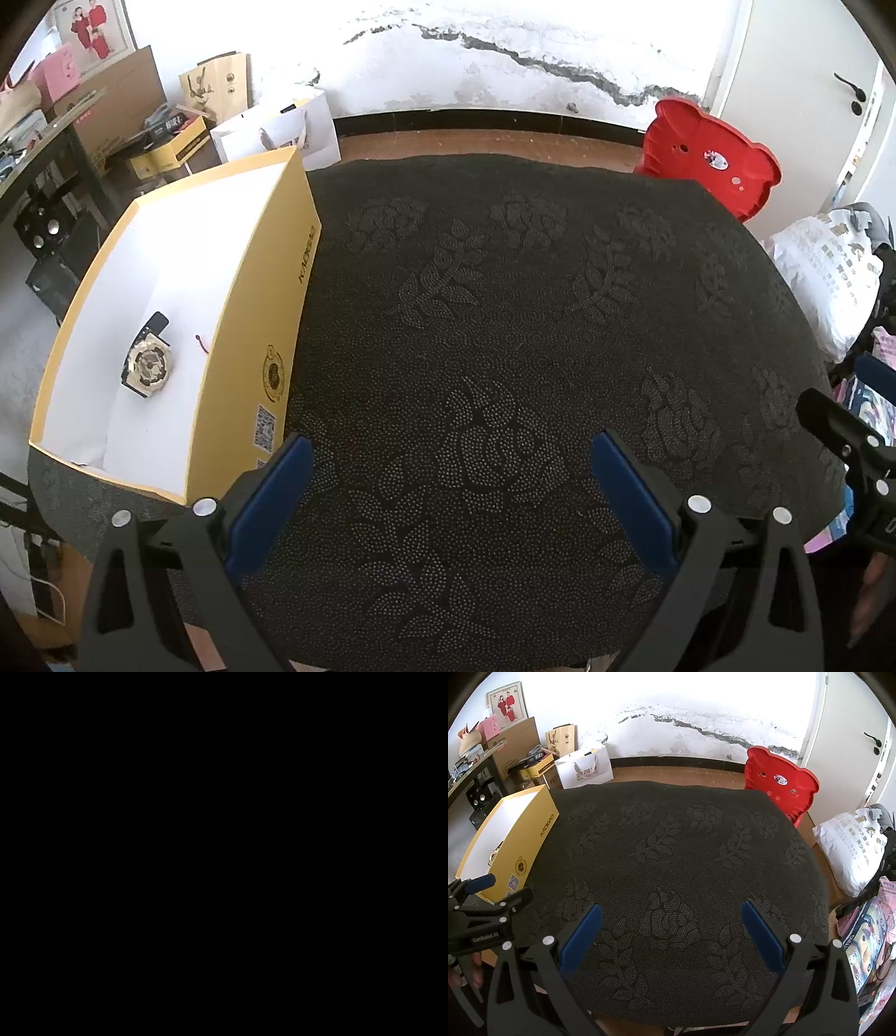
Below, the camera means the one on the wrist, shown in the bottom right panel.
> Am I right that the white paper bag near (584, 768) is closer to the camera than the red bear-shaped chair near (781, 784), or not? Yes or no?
No
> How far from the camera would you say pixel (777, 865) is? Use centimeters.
~32 cm
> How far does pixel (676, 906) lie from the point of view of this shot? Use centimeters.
~27 cm
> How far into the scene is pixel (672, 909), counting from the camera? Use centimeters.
~27 cm
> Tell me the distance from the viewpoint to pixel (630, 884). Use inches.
~11 in
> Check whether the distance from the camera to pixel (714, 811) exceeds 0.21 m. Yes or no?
Yes
